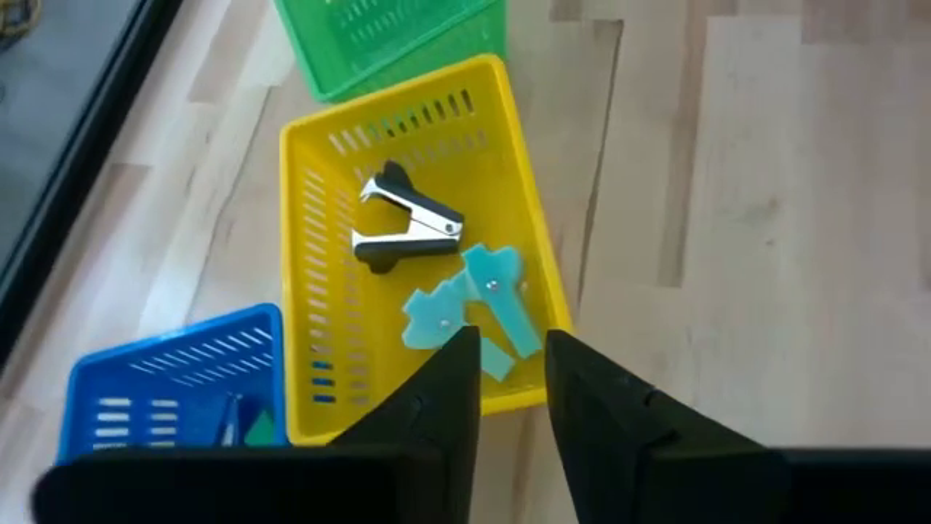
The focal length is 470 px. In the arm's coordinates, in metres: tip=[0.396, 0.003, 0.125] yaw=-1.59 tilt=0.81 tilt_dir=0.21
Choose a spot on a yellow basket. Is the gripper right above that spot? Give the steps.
Yellow basket: pixel (438, 124)
Spot straight below the gripper: (539, 391)
Offset right in the image ≈ -0.044 m
Offset up in the image ≈ 0.133 m
Image right, in the arm's axes = (cos(yaw), sin(yaw)) = (cos(-1.59), sin(-1.59)) = (-0.019, -1.000)
Image up, in the arm's axes = (-sin(yaw), cos(yaw)) = (1.000, -0.019)
Move = offset right × image right + offset up × image up = -0.044 × (-0.019, -1.000) + 0.133 × (1.000, -0.019) = (0.134, 0.041) m
New position = tip + move = (0.396, 0.003) + (0.134, 0.041) = (0.530, 0.044) m
Length of the move = √(0.134² + 0.041²) = 0.140 m
Lined up (within 0.02 m)? 0.140 ≥ 0.02, so no
